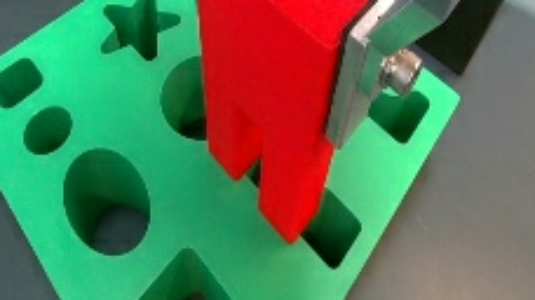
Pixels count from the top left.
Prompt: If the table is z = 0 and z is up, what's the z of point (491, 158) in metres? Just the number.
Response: 0.000

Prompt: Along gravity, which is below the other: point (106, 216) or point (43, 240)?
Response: point (106, 216)

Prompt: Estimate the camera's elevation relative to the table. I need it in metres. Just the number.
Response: 0.223

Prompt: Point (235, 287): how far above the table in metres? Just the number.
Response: 0.049

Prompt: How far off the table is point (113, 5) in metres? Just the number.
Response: 0.048

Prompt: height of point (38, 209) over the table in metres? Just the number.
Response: 0.049

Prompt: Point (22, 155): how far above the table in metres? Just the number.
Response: 0.049

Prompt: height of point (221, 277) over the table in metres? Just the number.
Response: 0.049

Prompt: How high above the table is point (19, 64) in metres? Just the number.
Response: 0.047

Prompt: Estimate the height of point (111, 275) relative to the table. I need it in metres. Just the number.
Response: 0.049

